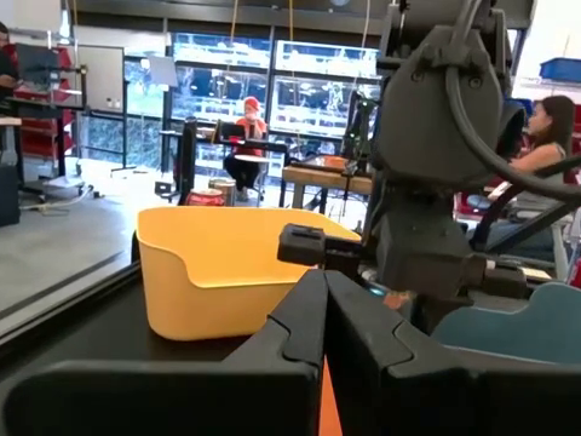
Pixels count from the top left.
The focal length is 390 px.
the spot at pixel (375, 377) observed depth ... 61 mm
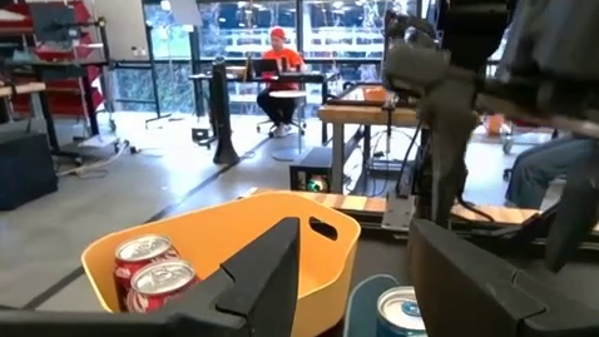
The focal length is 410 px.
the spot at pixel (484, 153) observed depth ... 3742 mm
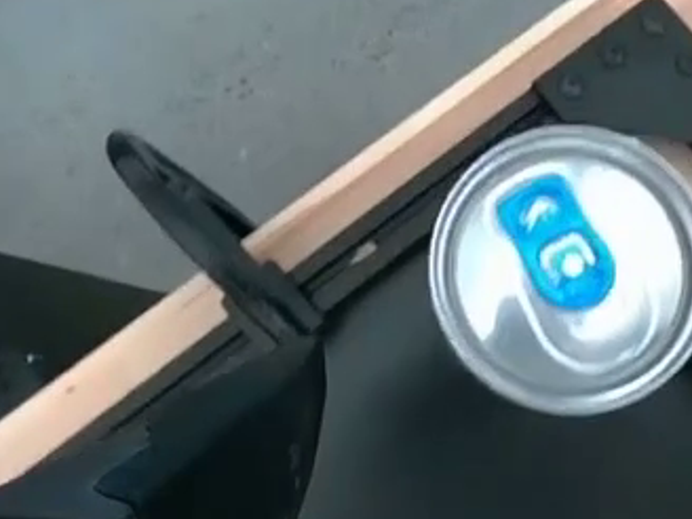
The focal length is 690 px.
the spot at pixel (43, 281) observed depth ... 683 mm
